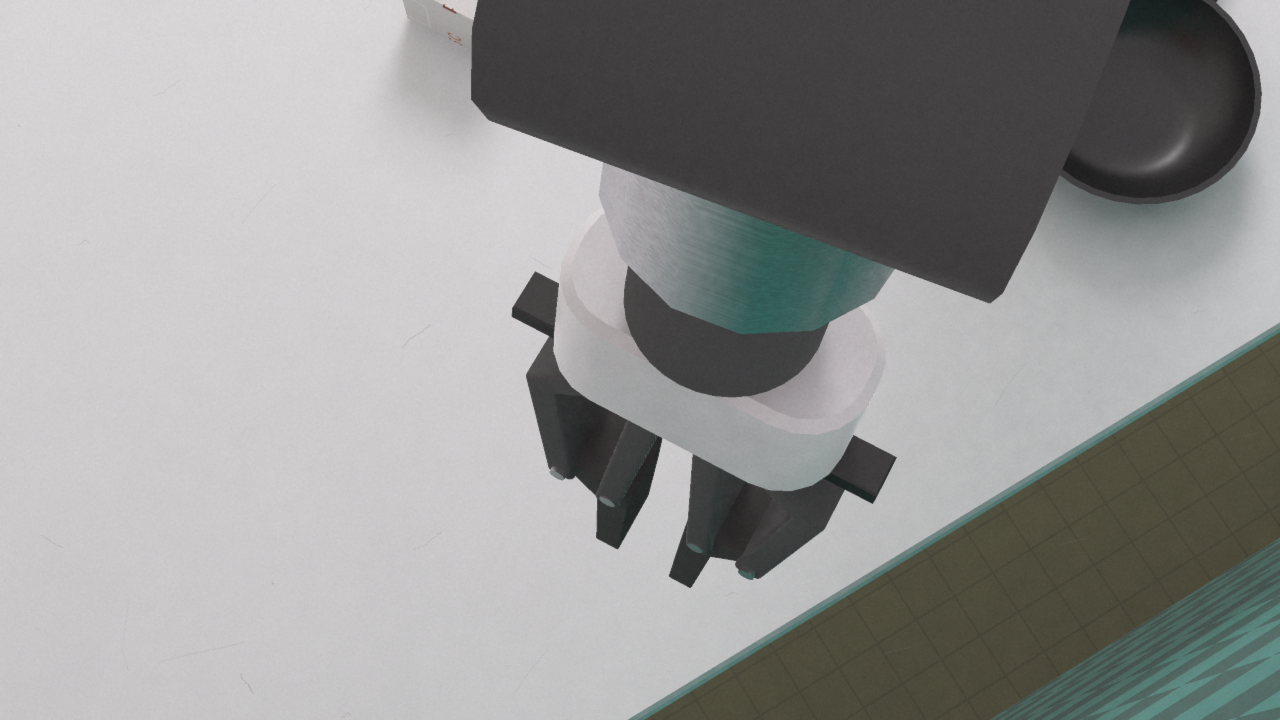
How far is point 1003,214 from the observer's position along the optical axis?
26.7 centimetres

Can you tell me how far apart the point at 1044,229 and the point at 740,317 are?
55.9cm

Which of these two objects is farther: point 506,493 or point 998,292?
point 506,493

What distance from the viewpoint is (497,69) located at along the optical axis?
0.281m

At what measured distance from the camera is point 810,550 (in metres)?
0.836

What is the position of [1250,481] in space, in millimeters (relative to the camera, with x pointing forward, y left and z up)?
(1558, -495, -98)

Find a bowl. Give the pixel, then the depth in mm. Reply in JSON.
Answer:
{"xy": [1168, 105], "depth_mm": 885}

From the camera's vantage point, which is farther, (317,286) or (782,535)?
(317,286)

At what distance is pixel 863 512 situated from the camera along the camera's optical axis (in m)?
0.840

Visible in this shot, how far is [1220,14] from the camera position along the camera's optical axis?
870mm

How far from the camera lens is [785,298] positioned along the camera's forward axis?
335 millimetres

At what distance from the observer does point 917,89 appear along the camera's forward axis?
0.260 metres

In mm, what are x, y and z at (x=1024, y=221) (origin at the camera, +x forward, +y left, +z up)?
(267, -53, 19)

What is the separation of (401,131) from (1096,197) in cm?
32.0

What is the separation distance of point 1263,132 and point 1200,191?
0.206ft

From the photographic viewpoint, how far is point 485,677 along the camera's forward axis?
82.2 centimetres

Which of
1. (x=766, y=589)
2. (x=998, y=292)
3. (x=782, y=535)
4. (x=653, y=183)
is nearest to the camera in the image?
(x=998, y=292)

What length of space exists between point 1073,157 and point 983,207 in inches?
24.80
